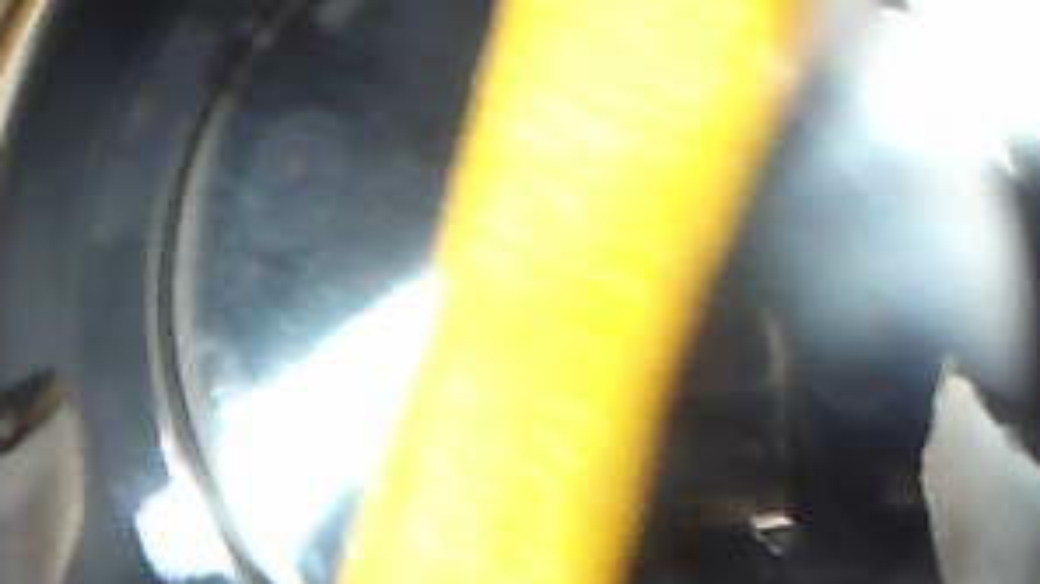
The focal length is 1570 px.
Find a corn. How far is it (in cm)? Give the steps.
Pixel: (635, 75)
Edge pixels: (434, 322), (670, 386)
Size in pixels = √((670 - 434)² + (386 - 322)²) = 245 px
Real size ≈ 3.1 cm
Depth = focal length × real size / size in pixels = 1570 × 3.1 / 245 = 19.9 cm
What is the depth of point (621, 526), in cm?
19.5
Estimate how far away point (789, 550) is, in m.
0.243
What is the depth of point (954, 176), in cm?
25.4
